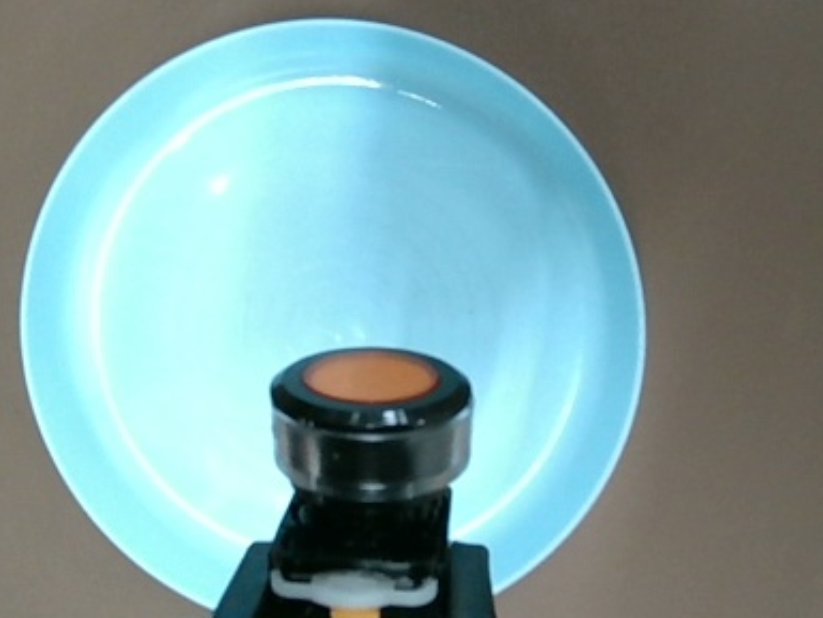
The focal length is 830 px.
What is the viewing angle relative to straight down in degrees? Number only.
9
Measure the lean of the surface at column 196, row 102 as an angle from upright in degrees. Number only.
59
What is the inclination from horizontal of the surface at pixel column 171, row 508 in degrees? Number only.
22
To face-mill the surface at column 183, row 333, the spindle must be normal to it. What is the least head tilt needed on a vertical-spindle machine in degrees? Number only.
1
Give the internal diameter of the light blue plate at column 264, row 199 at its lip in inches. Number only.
6.9
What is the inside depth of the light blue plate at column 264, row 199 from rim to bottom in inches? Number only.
0.5
